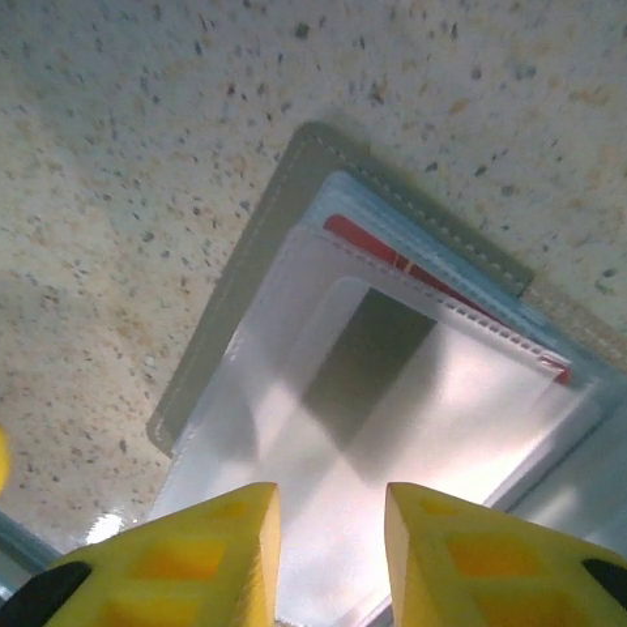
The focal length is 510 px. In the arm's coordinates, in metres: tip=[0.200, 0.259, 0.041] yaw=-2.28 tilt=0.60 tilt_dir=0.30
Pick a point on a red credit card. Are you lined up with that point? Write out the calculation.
Red credit card: pixel (338, 225)
Going straight down, the gripper lands at: (379, 464)
Error right in the image: about -0.010 m
Error up in the image: about 0.050 m
Image right, in the arm's axes = (cos(yaw), sin(yaw)) = (cos(-2.28), sin(-2.28)) = (-0.651, -0.759)
Image up, in the arm's axes = (-sin(yaw), cos(yaw)) = (0.759, -0.651)
Move = error right * image right + error up * image up = -0.010 * (-0.651, -0.759) + 0.050 * (0.759, -0.651) = (0.044, -0.025) m
New position = tip + move = (0.200, 0.259) + (0.044, -0.025) = (0.244, 0.234) m
Length of the move = sqrt(0.044^2 + (-0.025)^2) = 0.051 m
Lined up (within 0.02 m)? 0.051 >= 0.02, so no
